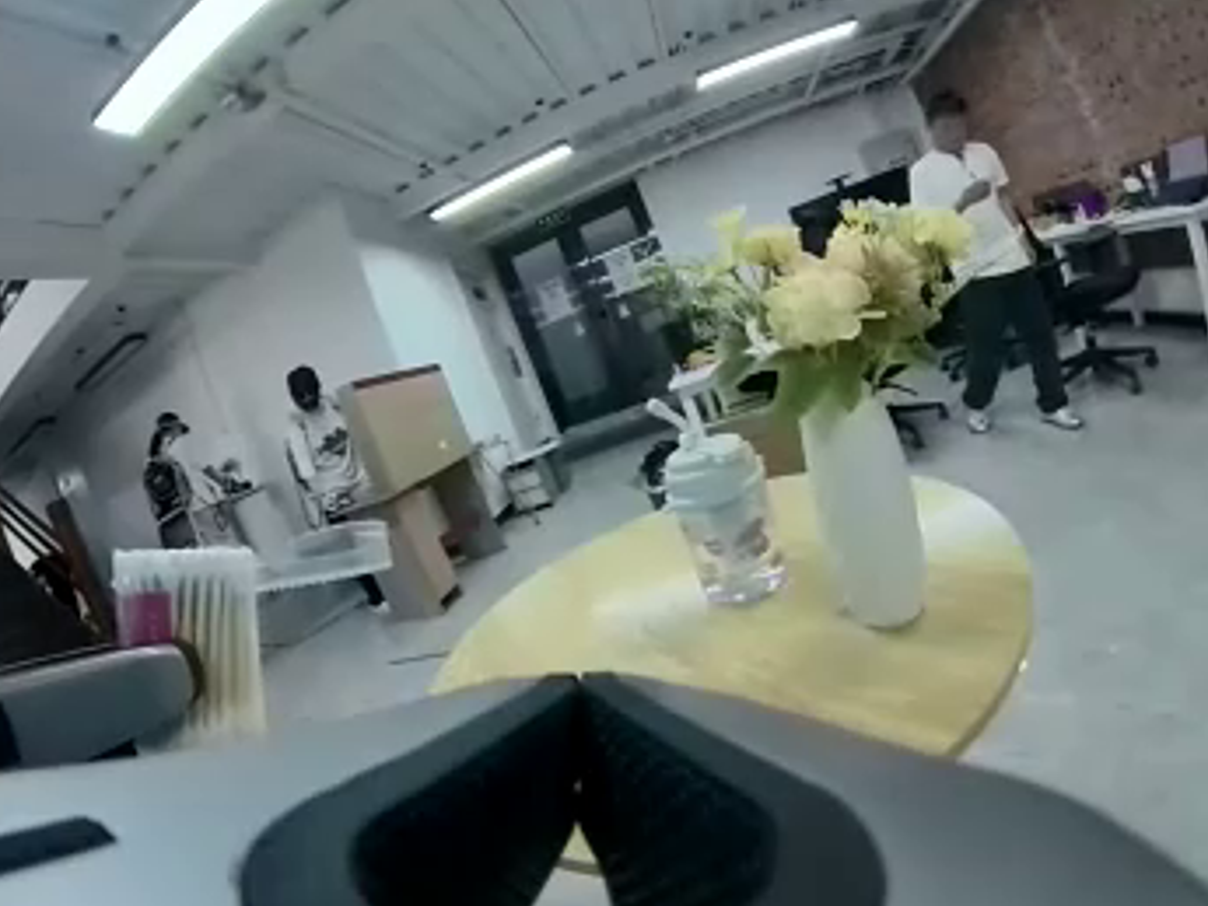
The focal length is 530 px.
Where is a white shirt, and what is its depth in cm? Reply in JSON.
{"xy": [1003, 257], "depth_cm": 191.6}
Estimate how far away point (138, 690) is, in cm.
12.3
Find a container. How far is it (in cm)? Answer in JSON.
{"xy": [716, 480], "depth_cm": 44.8}
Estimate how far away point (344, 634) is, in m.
2.78
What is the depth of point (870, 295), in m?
0.28
